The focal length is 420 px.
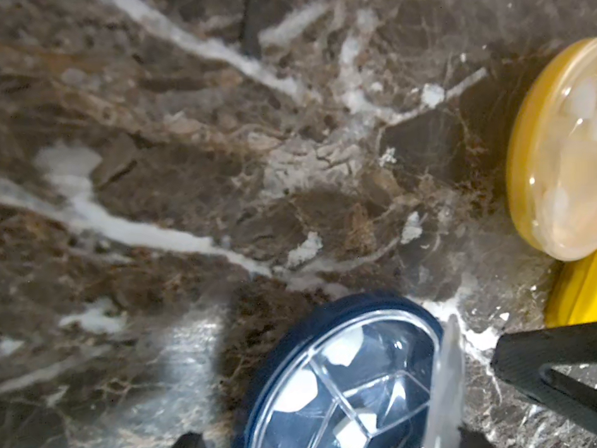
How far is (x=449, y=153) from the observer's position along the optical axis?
137mm

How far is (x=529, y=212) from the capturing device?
13.7 cm

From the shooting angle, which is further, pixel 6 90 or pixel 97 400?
pixel 97 400

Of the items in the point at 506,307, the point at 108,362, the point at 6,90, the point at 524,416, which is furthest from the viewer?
the point at 524,416

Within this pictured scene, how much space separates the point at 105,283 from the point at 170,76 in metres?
0.046

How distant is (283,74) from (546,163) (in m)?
0.089

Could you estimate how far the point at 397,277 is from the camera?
5.52 inches

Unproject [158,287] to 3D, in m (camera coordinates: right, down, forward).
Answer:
(-0.033, 0.014, 0.105)

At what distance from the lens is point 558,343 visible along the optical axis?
0.122 metres

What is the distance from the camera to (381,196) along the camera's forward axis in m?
0.128

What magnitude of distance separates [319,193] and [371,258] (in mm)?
29

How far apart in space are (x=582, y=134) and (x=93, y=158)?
16.5 centimetres

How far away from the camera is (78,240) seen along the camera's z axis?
3.73 inches

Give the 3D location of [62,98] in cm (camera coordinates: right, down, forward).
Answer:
(-4.6, -2.3, 8.7)

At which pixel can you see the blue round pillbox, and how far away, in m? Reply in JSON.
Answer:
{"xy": [337, 416], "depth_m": 0.133}

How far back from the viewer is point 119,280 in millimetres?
100

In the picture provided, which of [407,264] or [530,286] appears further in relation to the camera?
[530,286]

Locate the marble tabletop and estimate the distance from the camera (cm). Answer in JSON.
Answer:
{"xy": [56, 100], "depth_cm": 8.6}

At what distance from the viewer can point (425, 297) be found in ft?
0.489
